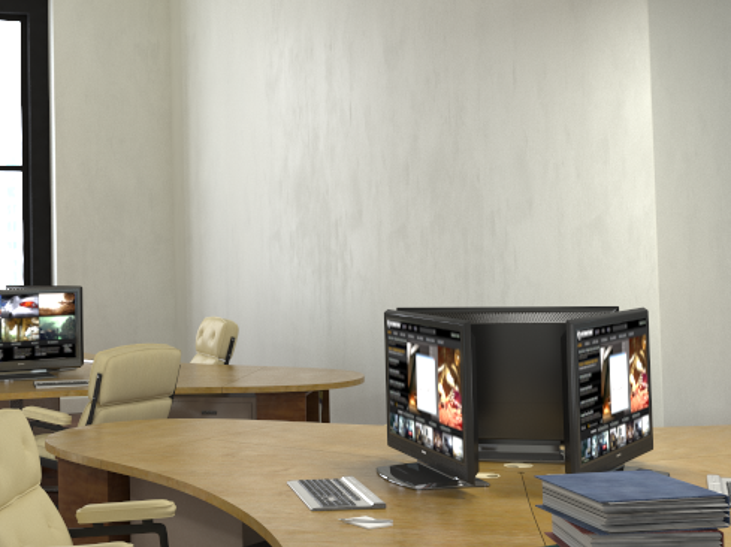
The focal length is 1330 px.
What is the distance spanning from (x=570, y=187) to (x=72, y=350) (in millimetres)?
3244

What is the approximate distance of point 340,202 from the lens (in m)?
9.44

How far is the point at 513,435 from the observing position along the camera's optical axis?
16.5 feet

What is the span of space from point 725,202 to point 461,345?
2.87 metres

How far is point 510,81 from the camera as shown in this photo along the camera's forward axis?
24.6ft

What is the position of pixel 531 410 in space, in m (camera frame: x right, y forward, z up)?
(0.59, 5.02, -0.49)

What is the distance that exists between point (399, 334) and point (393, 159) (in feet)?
13.2

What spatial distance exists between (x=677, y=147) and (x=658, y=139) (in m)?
0.12

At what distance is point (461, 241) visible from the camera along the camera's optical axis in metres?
8.03

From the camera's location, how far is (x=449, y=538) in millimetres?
3711

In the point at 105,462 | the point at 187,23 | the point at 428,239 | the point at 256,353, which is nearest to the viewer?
the point at 105,462

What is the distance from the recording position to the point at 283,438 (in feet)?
18.2

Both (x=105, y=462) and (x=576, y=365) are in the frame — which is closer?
(x=576, y=365)

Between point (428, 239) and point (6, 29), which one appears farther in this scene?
point (6, 29)

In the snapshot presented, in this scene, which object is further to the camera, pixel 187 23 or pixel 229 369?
pixel 187 23

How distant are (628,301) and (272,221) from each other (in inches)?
170

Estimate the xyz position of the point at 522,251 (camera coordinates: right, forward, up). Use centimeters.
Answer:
(85, 748, 13)

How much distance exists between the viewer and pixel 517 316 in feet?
16.6

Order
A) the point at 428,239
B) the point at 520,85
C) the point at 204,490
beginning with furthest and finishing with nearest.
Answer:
the point at 428,239 → the point at 520,85 → the point at 204,490

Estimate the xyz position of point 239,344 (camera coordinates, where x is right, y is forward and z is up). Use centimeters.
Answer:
(-106, 1120, -60)

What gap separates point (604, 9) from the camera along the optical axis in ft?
22.2

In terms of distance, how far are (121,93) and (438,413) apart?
857cm

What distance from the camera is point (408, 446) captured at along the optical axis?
4776mm
